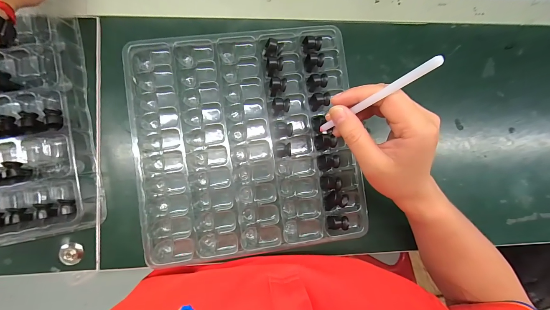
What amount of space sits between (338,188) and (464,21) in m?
0.302

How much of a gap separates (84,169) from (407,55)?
432 millimetres

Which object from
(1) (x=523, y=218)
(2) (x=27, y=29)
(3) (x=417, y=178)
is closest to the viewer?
(3) (x=417, y=178)

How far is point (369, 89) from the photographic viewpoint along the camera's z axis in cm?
19.7

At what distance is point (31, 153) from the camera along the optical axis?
0.274 meters

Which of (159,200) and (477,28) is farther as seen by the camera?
(477,28)

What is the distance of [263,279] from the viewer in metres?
0.222

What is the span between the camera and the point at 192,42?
285 mm

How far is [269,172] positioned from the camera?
0.943 ft

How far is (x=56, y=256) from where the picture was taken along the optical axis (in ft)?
0.931

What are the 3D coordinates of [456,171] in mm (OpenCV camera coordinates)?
(243, 23, 333)

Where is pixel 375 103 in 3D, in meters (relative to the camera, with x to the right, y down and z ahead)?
(0.080, -0.041, 0.198)

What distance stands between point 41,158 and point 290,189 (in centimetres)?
28.4

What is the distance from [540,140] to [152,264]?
0.522 metres

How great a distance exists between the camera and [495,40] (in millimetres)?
354

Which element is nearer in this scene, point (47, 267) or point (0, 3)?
point (0, 3)

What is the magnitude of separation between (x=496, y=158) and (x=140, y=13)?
1.642ft

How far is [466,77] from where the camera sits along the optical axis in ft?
1.114

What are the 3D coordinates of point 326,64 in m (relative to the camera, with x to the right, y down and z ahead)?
(0.065, -0.114, 0.314)

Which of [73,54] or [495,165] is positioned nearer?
[73,54]

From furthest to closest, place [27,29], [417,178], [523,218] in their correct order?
1. [523,218]
2. [27,29]
3. [417,178]

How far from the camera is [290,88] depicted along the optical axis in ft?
0.994

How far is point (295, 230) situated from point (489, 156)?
0.282 metres
